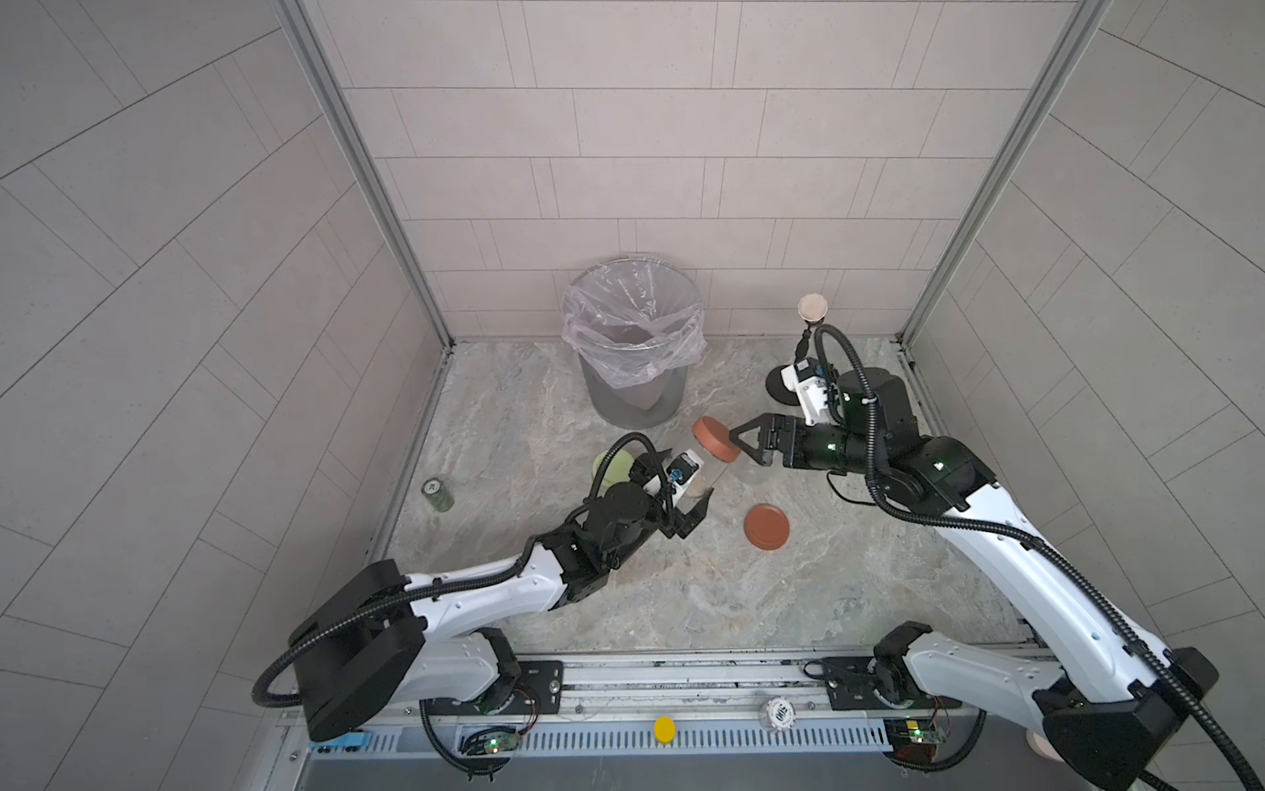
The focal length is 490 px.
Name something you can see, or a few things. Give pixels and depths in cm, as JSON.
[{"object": "metal mesh waste bin", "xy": [607, 401], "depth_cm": 107.3}]
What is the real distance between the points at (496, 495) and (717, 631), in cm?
47.9
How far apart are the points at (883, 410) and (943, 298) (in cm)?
77.8
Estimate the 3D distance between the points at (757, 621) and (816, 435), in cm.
39.2
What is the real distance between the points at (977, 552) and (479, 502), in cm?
80.7
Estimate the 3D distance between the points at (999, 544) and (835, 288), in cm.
82.0
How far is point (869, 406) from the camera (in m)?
0.51
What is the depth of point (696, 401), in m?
1.11
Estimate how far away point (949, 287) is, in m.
1.11
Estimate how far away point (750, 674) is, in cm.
76.1
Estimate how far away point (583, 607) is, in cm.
82.2
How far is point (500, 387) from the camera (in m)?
1.13
